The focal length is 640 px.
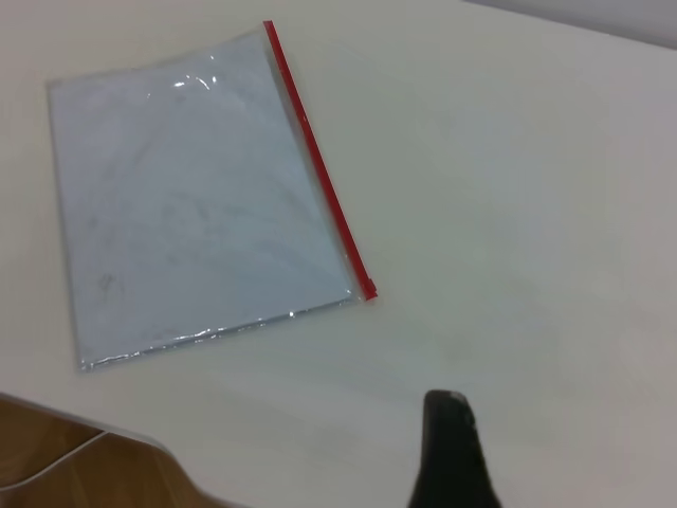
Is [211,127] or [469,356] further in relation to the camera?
[211,127]

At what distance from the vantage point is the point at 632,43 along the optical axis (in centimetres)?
71.2

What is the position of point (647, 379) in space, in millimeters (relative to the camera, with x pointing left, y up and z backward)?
(-243, -93, -502)

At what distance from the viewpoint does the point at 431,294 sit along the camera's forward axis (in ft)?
1.748

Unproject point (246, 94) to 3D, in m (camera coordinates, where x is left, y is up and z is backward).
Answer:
(0.086, 0.165, -0.645)

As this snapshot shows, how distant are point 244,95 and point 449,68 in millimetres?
216

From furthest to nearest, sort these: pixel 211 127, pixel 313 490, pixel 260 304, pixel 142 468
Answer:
pixel 142 468 > pixel 211 127 > pixel 260 304 > pixel 313 490

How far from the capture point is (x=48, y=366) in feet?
1.596

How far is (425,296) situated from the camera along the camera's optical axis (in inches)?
20.95

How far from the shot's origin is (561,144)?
2.062 ft

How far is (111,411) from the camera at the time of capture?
47.1cm

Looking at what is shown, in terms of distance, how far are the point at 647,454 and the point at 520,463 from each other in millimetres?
94

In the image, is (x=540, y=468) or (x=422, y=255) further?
(x=422, y=255)

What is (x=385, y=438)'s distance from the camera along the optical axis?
0.468m

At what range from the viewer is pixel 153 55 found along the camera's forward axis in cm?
66.9

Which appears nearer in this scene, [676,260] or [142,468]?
[676,260]

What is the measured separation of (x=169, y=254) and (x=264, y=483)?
0.676 ft

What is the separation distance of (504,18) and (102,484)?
1.100 m

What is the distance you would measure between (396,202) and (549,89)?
224mm

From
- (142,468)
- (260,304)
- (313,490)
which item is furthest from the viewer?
(142,468)

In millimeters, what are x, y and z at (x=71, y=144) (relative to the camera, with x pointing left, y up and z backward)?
(242, 107, -602)

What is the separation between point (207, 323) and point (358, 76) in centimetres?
31.2

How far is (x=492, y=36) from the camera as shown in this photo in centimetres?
70.9
